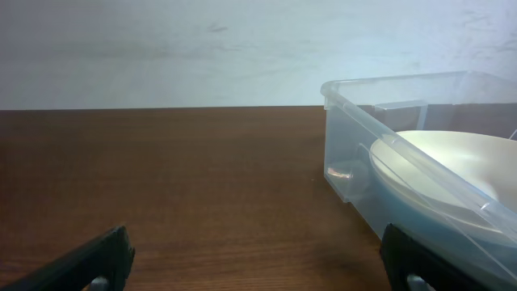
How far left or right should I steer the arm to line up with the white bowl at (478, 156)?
Right: 29.8 cm.

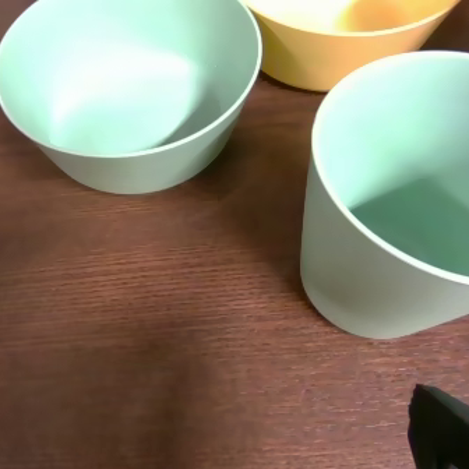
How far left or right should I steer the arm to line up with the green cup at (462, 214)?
Right: 10.8 cm.

